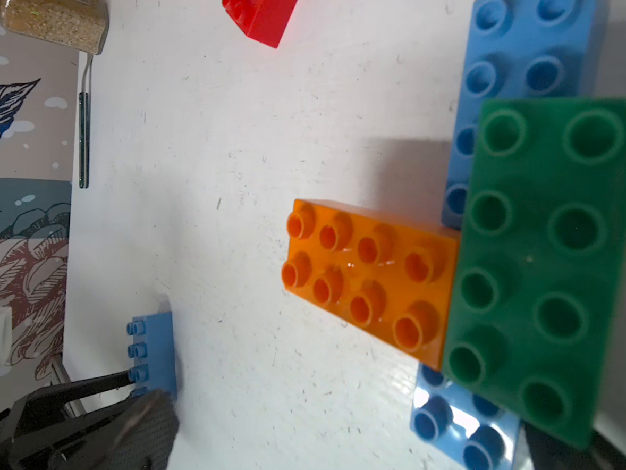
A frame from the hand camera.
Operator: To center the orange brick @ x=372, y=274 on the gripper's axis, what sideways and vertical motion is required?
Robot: Go 6 mm to the right and 26 mm up.
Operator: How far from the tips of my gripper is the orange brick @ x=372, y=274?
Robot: That's about 33 mm.
